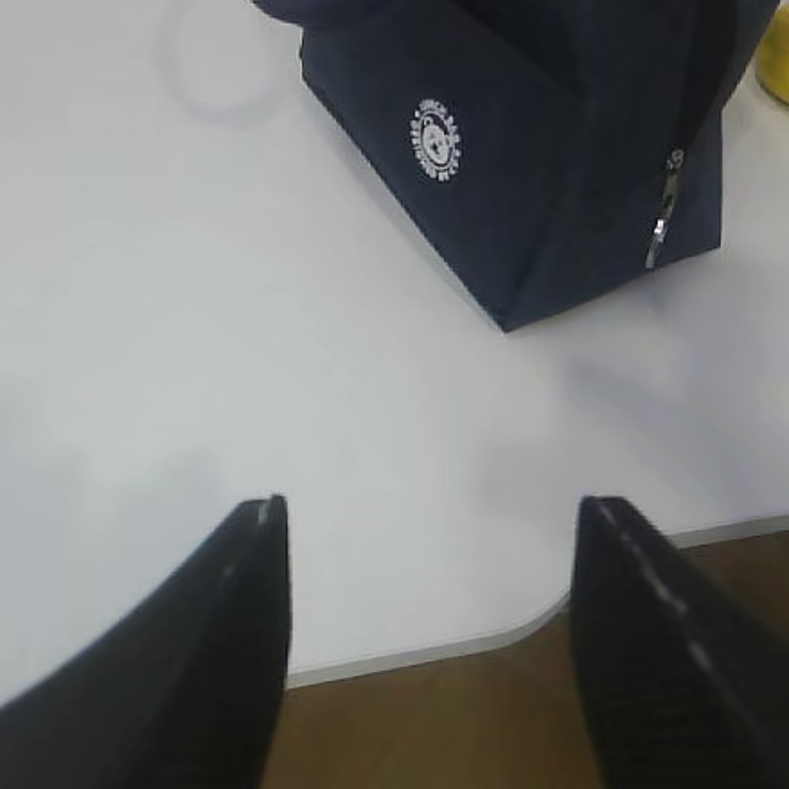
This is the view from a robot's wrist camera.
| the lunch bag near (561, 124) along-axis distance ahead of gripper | 170 mm |
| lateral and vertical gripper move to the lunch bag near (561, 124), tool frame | 39 mm to the right, then 38 mm up |
